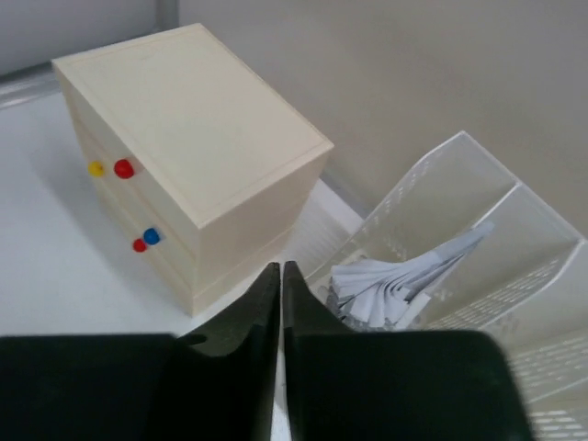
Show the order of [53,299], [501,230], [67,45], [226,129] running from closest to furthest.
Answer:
[226,129], [501,230], [53,299], [67,45]

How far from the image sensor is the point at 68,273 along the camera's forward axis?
18.51 inches

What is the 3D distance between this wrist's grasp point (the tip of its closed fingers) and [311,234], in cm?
45.4

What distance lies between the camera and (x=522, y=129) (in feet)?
1.358

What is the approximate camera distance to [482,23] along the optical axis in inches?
15.34

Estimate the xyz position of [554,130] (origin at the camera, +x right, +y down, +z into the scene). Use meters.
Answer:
(0.282, -0.102, 0.392)

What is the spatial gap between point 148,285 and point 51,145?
0.283 metres

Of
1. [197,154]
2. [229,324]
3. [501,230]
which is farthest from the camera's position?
[501,230]

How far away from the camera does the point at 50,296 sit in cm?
45.1

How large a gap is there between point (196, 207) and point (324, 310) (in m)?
0.222

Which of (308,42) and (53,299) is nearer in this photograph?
(53,299)

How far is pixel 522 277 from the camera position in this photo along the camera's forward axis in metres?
0.397

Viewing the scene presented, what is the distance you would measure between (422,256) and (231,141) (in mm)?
201

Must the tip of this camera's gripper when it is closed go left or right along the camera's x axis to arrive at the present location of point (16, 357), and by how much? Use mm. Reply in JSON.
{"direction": "left", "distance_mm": 20}

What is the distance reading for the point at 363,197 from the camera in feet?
2.141

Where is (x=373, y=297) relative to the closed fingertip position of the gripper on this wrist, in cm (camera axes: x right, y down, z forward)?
(6.6, 3.9, 13.6)

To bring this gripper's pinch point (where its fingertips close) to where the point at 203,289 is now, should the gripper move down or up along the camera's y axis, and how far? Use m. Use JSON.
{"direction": "down", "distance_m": 0.058}

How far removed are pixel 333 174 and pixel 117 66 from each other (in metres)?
0.410

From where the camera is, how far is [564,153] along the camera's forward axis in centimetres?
39.7

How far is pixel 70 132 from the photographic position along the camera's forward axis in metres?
0.583

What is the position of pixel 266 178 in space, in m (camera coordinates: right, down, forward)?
(-0.026, -0.040, 0.328)

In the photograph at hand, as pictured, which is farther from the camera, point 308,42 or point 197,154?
point 308,42

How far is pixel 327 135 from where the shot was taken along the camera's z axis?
0.639 m

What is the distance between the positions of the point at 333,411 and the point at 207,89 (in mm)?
384

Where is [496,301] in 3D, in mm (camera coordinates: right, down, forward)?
(229, 90, 410)

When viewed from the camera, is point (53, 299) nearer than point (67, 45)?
Yes

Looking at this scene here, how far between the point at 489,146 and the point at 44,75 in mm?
730
